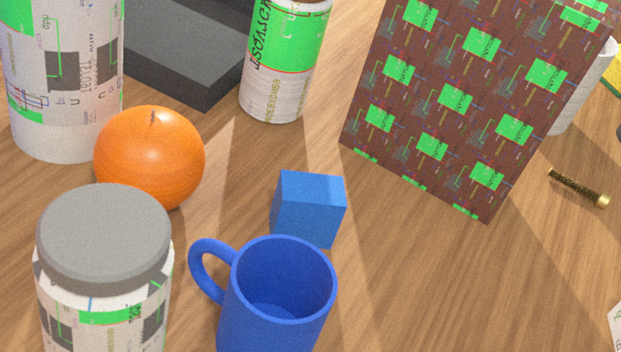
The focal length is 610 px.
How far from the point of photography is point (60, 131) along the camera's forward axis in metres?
0.471

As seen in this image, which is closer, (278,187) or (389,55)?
(278,187)

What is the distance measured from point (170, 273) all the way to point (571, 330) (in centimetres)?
35.3

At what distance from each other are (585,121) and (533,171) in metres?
0.148

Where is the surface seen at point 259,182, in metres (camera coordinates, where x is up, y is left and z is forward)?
(-0.006, 0.044, 0.530)

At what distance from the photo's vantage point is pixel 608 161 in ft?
2.219

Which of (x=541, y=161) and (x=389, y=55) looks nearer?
(x=389, y=55)

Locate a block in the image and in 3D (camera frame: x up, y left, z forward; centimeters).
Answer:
(308, 207), at (-2.3, 0.1, 45.6)

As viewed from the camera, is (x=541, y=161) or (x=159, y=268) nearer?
(x=159, y=268)

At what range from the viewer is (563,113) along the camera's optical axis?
66.6cm

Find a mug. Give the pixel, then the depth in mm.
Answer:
(272, 289), 427 mm

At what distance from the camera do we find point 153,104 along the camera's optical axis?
572mm

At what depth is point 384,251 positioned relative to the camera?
50.6cm

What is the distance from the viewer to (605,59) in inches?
24.45

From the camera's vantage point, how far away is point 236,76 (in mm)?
611

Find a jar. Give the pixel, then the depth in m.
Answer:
(103, 270), 0.255 m

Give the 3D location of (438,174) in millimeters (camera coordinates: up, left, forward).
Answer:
(2, -116, 553)

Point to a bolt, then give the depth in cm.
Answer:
(581, 189), 61.3 cm

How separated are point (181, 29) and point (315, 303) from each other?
385 mm

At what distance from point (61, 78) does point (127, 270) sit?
0.765ft

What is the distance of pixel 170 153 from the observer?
0.434m
